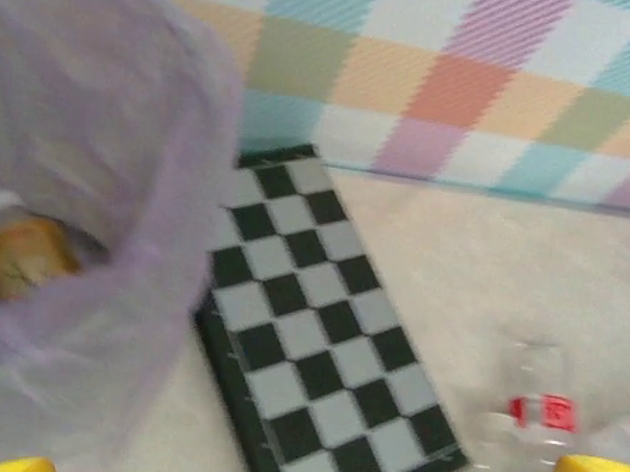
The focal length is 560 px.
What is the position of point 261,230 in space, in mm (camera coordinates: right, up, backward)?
(-51, 5, -530)

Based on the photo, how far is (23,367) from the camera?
179 mm

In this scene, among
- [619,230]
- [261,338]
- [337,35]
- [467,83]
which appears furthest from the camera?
[619,230]

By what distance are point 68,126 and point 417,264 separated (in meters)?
0.388

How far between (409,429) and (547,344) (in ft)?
0.627

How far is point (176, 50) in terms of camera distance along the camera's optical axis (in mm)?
279

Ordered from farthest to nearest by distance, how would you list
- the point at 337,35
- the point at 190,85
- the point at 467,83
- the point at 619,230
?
the point at 619,230 > the point at 467,83 > the point at 337,35 > the point at 190,85

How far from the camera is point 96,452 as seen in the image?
41.6cm

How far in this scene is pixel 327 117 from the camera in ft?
2.001

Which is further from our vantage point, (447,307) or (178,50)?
(447,307)

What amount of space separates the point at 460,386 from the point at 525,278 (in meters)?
0.178

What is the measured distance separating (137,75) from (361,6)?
0.891 ft

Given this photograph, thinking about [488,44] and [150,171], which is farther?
[488,44]

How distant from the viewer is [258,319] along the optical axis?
0.482m

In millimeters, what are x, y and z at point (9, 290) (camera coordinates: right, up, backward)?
(-230, -41, -406)

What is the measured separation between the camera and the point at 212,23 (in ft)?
1.632

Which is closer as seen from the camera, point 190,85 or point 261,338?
point 190,85

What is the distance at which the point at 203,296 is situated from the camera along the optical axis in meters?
0.476

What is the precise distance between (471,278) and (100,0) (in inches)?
19.00

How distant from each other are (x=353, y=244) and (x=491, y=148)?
9.36 inches

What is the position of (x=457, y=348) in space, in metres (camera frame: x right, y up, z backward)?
(0.150, -0.120, -0.582)

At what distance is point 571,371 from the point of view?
0.615 m

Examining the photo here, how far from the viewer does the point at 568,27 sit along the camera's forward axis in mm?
536
